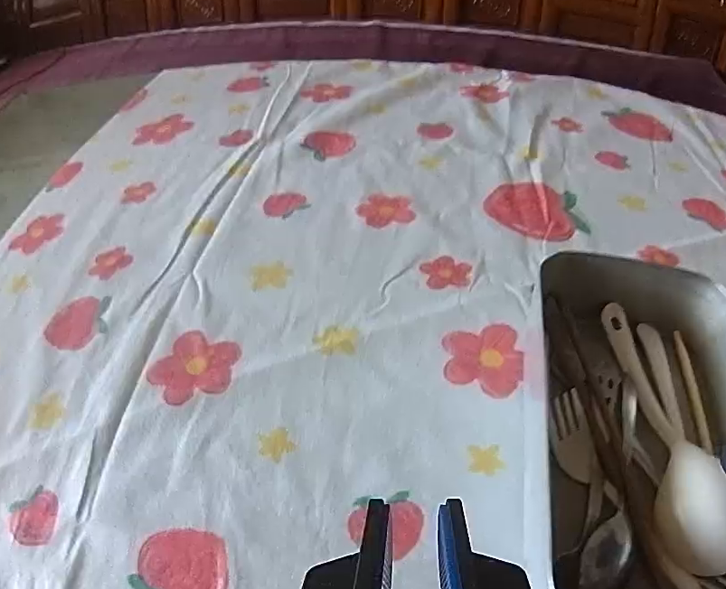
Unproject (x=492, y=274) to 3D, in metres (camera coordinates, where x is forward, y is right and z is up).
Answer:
(0.365, 0.086, 0.015)

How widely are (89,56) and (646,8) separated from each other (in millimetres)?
1314

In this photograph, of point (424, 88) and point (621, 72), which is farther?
point (621, 72)

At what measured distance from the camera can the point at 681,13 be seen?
1.027 m

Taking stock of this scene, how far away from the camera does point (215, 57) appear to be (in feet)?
3.400

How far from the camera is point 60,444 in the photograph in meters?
0.279

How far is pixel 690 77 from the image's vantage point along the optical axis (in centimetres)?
98.3

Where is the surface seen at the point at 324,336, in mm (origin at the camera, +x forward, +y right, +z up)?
(329, -23, -25)

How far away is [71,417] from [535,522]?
261 millimetres

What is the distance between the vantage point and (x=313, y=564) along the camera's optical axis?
22.9cm

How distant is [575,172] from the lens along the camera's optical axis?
1.520 ft

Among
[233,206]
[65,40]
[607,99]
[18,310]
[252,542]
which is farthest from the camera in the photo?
[65,40]

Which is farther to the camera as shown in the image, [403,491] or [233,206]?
[233,206]

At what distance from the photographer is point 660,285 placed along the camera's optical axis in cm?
29.7

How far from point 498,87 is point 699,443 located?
467 mm

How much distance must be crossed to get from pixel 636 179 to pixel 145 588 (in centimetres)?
49.1

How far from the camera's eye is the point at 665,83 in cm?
94.7

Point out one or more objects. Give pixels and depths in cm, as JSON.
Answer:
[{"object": "tablecloth", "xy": [235, 269], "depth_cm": 37.7}]
